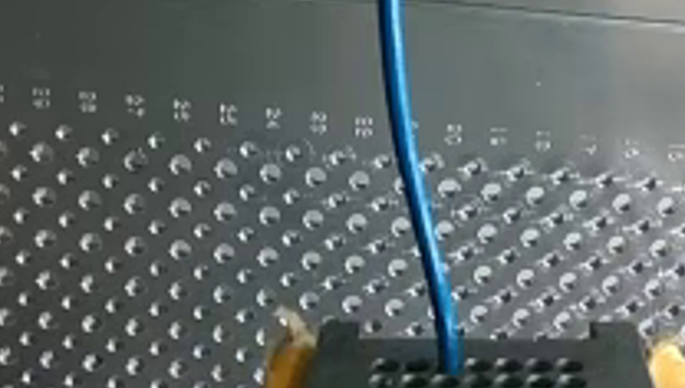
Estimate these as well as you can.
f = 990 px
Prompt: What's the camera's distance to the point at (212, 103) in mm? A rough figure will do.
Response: 447 mm

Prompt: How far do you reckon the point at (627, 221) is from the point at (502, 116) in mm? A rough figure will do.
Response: 75 mm

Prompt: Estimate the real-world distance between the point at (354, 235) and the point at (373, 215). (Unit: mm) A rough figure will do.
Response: 13 mm

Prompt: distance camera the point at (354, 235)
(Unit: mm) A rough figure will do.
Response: 455 mm

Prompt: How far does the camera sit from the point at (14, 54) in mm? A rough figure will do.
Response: 450 mm

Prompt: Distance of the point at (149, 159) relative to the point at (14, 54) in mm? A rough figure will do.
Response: 70 mm

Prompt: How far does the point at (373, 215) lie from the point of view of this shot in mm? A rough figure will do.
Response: 452 mm

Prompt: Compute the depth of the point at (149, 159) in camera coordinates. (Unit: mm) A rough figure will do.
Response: 456 mm

